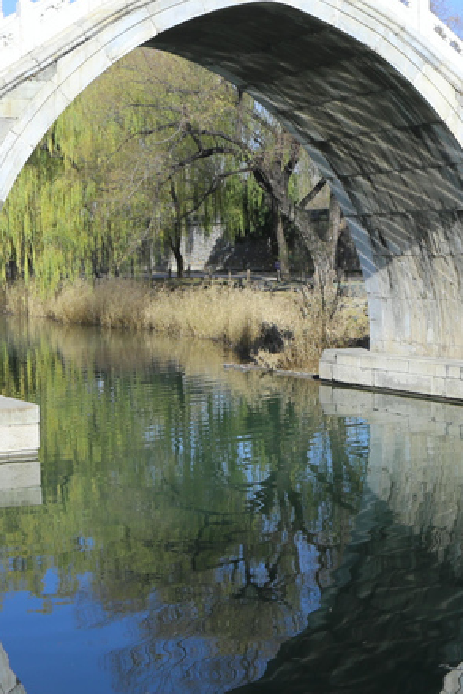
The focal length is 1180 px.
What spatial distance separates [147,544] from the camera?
28.3 ft

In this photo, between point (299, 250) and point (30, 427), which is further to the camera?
point (299, 250)

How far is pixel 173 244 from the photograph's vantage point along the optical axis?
110 ft

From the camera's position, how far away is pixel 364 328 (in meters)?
21.2

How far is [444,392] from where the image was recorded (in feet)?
51.9

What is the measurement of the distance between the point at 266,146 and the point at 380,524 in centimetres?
1815

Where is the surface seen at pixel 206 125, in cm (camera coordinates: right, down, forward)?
(-55, -481, 2574)

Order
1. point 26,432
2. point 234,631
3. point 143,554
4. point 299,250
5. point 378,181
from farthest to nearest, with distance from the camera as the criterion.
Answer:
point 299,250 → point 378,181 → point 26,432 → point 143,554 → point 234,631

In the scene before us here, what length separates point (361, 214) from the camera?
58.4ft

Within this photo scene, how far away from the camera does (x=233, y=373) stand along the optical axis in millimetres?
19310

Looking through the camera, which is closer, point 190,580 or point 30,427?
point 190,580

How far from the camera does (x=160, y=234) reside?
29.5 metres

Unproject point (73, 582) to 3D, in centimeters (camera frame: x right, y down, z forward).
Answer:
(-104, 155, 776)

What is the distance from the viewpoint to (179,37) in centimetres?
1496

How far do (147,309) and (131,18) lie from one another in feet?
54.5

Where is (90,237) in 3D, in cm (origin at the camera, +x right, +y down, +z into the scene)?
(-349, -271, 2942)

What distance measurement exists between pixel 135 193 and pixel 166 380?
870 cm

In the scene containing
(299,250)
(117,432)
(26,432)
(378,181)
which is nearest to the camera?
(26,432)

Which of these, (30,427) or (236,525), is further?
(30,427)

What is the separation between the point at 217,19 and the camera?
14001 mm

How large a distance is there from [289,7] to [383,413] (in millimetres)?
5096

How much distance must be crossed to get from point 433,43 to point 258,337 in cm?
900

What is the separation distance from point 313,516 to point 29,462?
3485 mm
